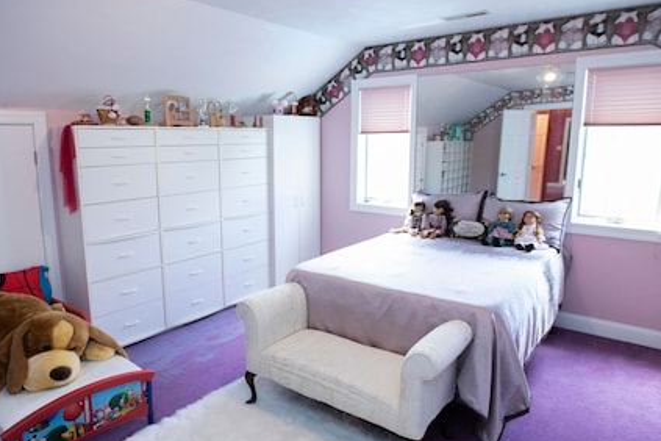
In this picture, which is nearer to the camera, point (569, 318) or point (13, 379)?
point (13, 379)

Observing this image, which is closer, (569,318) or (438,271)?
(438,271)

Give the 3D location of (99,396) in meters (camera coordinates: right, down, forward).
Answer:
(-1.23, 0.93, 2.30)

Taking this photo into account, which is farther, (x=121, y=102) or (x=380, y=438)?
(x=121, y=102)

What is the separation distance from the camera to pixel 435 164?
4547 mm

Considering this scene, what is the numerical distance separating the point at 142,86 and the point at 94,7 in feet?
3.03

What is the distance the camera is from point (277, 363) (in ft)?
8.63

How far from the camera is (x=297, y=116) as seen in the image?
4834 mm

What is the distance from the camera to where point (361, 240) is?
518 cm

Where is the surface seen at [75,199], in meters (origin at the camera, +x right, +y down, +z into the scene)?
(-1.88, -0.16, 3.18)

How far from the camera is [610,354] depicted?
3652 millimetres

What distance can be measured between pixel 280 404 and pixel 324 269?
0.89 meters

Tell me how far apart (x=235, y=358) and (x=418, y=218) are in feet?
6.58

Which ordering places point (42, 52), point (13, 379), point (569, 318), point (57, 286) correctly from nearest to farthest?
point (13, 379)
point (42, 52)
point (57, 286)
point (569, 318)

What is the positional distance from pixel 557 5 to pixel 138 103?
10.8 feet

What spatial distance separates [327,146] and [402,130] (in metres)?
0.90

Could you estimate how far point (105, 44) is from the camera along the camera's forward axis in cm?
296

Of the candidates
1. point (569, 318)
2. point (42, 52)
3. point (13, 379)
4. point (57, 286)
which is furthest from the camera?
point (569, 318)

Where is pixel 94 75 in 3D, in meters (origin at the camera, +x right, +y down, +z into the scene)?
(-1.73, -1.06, 3.16)

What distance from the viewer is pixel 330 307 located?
9.63 feet

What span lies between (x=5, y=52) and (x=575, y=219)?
4.36m

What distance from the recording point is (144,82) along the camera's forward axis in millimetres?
3515

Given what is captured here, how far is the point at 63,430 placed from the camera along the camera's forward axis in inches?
85.9
